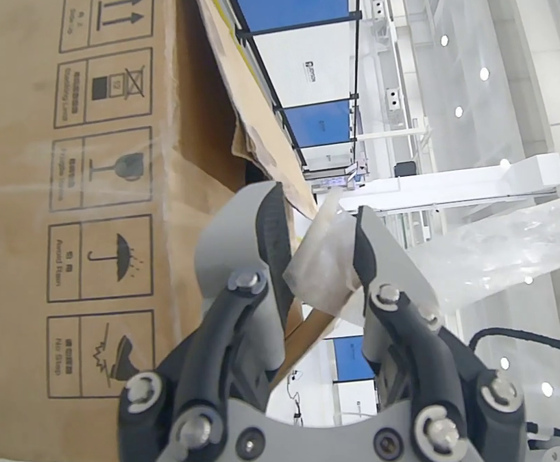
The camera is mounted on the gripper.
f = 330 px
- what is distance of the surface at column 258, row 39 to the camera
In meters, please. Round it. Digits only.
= 3.0
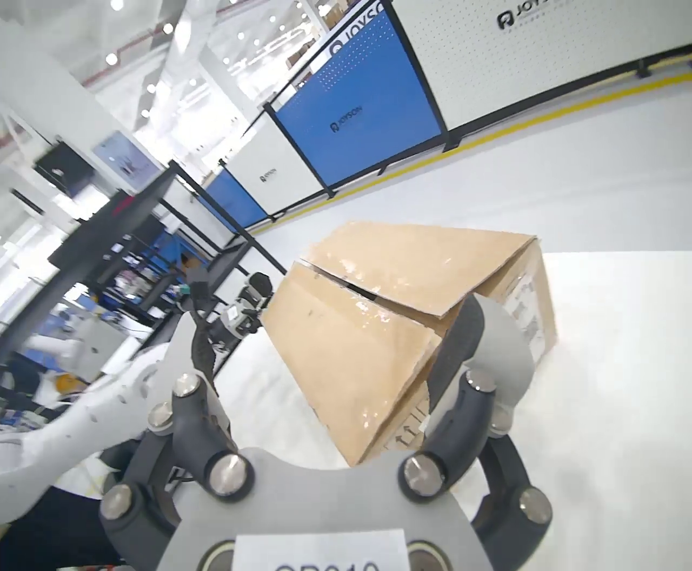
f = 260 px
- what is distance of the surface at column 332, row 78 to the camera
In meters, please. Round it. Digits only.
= 2.1
